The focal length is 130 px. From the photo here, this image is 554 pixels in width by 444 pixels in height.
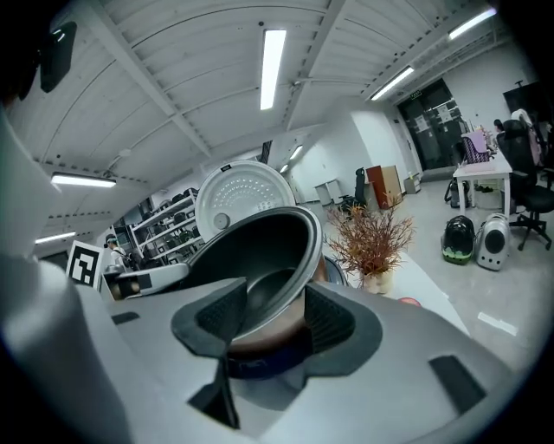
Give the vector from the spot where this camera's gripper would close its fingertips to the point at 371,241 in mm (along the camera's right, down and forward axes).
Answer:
(211, 0, 136)

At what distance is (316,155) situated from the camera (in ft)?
13.594

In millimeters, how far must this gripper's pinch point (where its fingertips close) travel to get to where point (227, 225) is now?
260

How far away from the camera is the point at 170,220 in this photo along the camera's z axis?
2536 mm

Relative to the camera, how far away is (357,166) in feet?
9.245

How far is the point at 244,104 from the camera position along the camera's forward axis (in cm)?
183.5

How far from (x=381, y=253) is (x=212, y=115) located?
107.26 inches

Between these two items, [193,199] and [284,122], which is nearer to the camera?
[193,199]

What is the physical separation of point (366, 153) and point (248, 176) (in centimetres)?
324.5

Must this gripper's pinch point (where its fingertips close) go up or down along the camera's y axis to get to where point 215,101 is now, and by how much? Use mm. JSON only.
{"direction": "up", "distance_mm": 1819}

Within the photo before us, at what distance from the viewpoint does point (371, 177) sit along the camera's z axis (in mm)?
2533

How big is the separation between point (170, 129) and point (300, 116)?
2.854m

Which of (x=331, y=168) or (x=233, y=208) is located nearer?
(x=233, y=208)

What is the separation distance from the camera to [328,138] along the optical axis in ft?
10.759

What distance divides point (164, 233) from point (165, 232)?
0.036m

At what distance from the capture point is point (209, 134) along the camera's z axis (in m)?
2.249

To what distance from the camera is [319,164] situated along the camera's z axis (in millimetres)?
4189

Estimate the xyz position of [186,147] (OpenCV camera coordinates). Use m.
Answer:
(-1.910, -1.457, 2.260)

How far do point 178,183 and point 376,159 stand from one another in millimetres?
6415

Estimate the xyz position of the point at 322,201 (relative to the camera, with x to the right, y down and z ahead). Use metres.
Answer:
(1.568, -0.514, 4.321)

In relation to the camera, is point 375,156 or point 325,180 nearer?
point 375,156

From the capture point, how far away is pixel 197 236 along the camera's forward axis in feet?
8.194

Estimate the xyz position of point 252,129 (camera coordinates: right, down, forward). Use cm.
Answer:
(-57.5, -205.5, 273.5)

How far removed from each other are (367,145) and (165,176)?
4.851 meters

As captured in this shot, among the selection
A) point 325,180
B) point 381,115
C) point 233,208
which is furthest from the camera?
point 325,180

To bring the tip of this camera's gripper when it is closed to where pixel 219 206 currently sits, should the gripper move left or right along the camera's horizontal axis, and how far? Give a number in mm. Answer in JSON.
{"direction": "left", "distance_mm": 146}

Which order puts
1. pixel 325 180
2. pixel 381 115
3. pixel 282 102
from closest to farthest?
1. pixel 282 102
2. pixel 381 115
3. pixel 325 180
